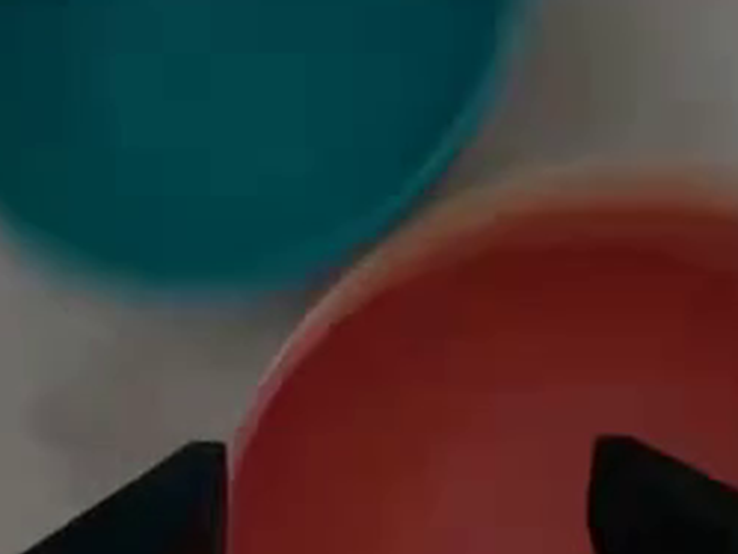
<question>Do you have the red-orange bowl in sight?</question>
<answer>Yes</answer>
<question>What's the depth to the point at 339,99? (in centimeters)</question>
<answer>26.7</answer>
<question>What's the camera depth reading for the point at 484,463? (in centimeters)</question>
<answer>23.9</answer>
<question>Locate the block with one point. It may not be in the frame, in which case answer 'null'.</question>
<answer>null</answer>
